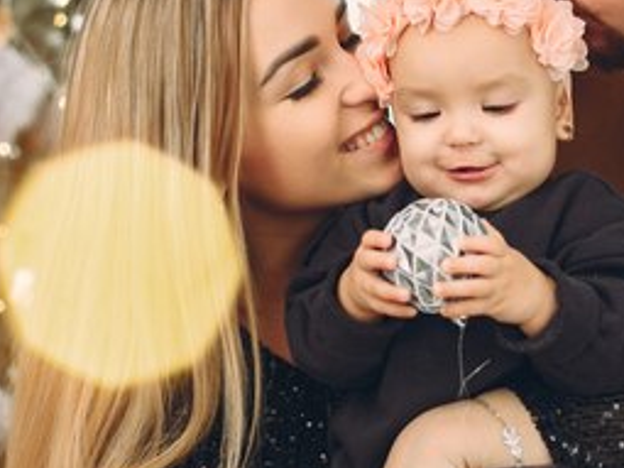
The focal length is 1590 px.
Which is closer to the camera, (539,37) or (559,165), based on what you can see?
(539,37)

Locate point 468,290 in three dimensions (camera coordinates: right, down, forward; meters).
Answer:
(0.15, 0.05, 1.48)

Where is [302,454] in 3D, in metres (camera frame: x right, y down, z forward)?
(-0.01, 0.25, 1.83)

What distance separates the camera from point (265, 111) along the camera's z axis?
5.95 ft

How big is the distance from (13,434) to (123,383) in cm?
19

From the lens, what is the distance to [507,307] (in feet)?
4.90

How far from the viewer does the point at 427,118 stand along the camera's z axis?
1676 millimetres

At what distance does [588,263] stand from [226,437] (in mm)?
452

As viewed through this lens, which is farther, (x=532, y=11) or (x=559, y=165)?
(x=559, y=165)

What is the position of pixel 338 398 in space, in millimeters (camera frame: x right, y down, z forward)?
(31, 187, 1816)

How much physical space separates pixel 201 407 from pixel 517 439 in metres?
0.36

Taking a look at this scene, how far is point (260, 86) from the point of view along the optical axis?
182cm

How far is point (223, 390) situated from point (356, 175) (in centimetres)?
29

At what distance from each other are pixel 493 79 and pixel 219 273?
16.5 inches

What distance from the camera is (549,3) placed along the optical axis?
65.2 inches

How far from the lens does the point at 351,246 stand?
1.75 metres

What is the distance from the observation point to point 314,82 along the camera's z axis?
6.02 ft

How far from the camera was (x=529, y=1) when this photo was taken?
5.36ft

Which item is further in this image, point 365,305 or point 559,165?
point 559,165

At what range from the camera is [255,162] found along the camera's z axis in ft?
6.04

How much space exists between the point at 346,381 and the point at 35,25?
163cm
